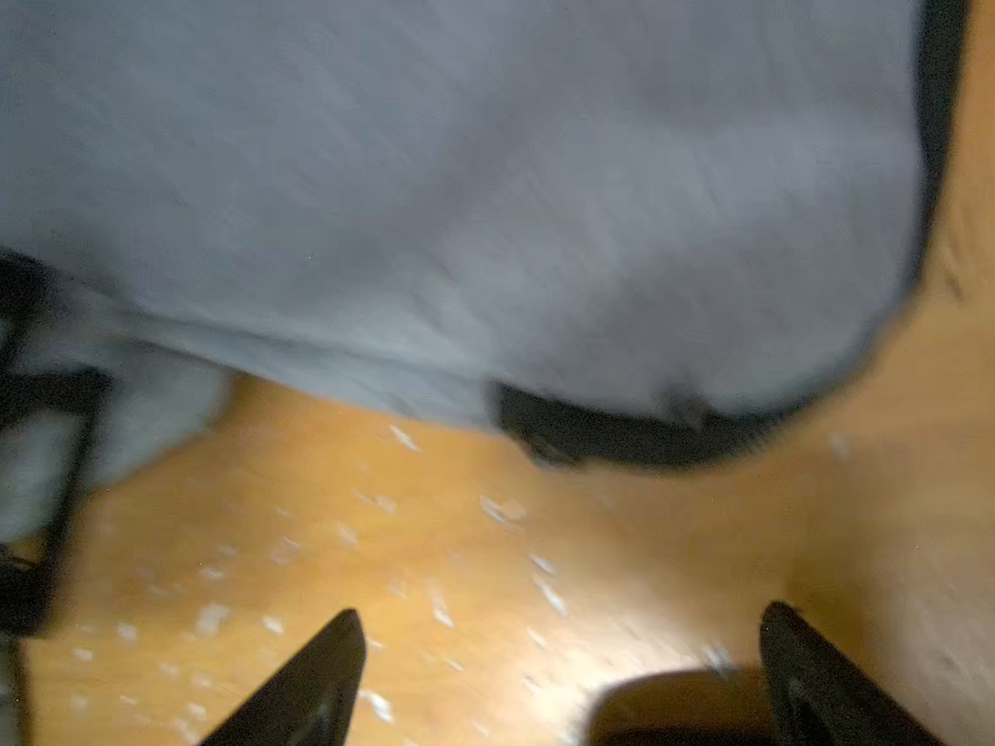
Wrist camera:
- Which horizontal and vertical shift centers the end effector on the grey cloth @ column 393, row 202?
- Left by 4.7 cm, up by 7.5 cm
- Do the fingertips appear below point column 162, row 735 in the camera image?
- No
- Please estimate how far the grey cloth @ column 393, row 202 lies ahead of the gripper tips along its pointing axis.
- Approximately 7.9 cm
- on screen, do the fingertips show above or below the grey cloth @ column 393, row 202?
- Below
